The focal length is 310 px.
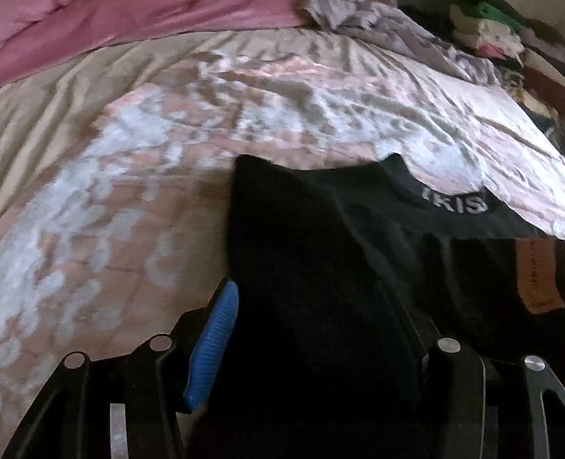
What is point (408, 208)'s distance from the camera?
0.251 m

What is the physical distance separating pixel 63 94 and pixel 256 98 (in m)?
0.291

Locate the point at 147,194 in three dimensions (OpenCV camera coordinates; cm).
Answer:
(-10.5, -2.5, 22.1)

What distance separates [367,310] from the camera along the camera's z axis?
0.538ft

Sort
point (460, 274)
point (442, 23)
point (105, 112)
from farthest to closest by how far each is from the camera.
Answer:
point (442, 23) > point (105, 112) > point (460, 274)

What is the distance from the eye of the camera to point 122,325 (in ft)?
0.517

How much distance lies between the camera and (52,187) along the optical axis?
0.203 m

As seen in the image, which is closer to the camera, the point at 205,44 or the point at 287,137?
the point at 287,137

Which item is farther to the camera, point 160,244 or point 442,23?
point 442,23

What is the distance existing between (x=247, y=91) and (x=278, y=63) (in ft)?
0.358

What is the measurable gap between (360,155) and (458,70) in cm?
72.7

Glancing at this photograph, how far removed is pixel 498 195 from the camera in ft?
1.058

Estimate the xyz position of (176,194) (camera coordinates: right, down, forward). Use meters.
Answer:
(-0.082, -0.026, 0.225)

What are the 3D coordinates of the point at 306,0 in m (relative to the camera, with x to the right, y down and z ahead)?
(0.056, -0.641, 0.684)

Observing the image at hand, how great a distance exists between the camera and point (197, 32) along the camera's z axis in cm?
57.1

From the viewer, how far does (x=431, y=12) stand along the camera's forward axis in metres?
1.347

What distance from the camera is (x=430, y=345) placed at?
74 mm

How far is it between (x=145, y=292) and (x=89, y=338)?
48 millimetres

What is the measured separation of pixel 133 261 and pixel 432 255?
0.687 ft

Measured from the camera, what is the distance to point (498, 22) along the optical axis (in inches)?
41.34

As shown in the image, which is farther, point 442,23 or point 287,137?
point 442,23

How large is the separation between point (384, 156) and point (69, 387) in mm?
321

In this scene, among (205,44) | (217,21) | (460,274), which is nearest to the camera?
(460,274)
